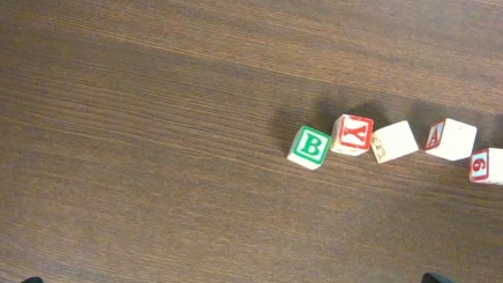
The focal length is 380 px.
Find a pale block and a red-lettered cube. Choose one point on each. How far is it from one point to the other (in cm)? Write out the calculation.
Pale block: at (392, 139), depth ≈ 35.2 cm
Red-lettered cube: at (352, 127), depth ≈ 35.2 cm
Difference across the image ≈ 4.0 cm
Depth difference = 35.2 − 35.2 = 0.0 cm
Total distance = √(difference across the image² + depth difference²) = √(4.0² + 0.0²) = 4.0 cm
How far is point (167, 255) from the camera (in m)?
0.364
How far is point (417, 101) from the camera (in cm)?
39.0
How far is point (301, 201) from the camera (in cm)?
37.3
